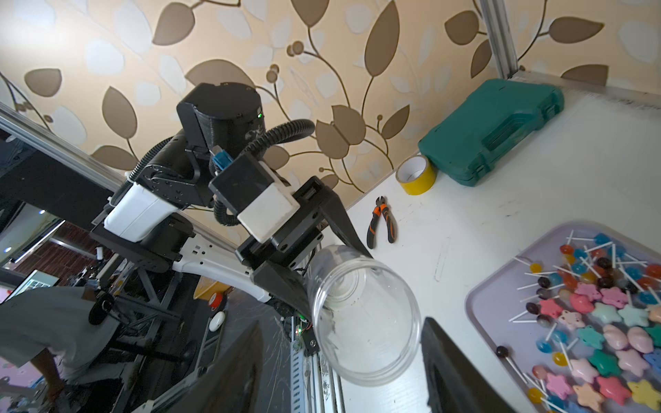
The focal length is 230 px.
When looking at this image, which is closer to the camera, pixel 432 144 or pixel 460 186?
pixel 460 186

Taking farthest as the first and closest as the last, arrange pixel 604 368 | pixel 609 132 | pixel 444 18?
pixel 444 18, pixel 609 132, pixel 604 368

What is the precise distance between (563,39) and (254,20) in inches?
25.23

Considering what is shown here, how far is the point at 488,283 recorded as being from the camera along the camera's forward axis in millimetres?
380

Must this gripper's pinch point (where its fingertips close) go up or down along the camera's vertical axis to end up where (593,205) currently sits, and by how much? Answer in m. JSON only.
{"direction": "up", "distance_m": 0.046}

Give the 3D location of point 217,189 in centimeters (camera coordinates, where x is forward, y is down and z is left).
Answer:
(15.0, -0.8, 7.7)

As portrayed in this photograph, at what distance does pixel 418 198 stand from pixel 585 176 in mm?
287

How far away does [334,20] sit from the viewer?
546mm

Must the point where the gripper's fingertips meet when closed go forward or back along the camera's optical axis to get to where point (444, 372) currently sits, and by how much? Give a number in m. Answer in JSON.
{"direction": "back", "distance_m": 0.021}

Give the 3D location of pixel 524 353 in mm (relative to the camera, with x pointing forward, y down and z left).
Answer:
(309, 190, -252)

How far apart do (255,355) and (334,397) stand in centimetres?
45.9

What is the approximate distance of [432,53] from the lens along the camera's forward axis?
0.61 m

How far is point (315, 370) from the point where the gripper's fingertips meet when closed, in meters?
0.50

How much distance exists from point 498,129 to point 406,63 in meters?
0.28

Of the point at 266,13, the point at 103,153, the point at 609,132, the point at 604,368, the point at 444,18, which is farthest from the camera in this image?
the point at 103,153

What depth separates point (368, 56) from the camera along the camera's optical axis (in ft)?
1.95

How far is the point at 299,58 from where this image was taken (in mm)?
576

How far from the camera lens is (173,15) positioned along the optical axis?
1.650 feet

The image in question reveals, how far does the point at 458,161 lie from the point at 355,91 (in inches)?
12.57

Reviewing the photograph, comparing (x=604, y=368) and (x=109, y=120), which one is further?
(x=109, y=120)

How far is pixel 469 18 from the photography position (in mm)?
582

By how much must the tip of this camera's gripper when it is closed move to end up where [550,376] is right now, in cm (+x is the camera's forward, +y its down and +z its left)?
(18.6, 14.7, -25.9)

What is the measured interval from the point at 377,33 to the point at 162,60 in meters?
0.52

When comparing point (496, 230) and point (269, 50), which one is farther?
point (269, 50)

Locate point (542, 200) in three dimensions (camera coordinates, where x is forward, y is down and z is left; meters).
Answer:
(0.399, -0.002, -0.355)

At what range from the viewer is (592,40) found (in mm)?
401

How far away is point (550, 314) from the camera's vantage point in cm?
31.0
